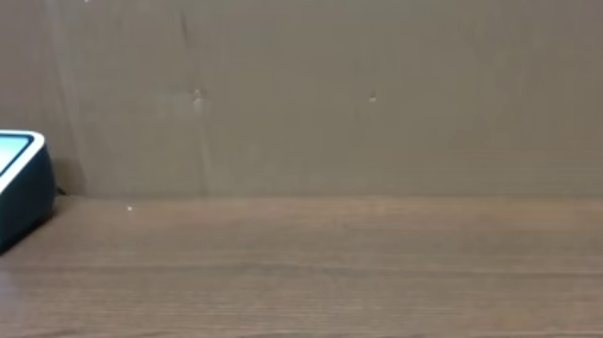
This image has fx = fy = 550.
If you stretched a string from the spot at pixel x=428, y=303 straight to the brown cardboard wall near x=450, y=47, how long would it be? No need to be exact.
~0.28 m
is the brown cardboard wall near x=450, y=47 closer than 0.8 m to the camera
Yes
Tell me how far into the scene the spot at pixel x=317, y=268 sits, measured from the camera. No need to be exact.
~0.49 m
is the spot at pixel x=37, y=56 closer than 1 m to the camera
Yes
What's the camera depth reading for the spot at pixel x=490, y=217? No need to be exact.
~0.57 m
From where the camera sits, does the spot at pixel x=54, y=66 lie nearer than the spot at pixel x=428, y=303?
No
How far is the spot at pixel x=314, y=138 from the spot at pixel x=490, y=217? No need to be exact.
~0.21 m
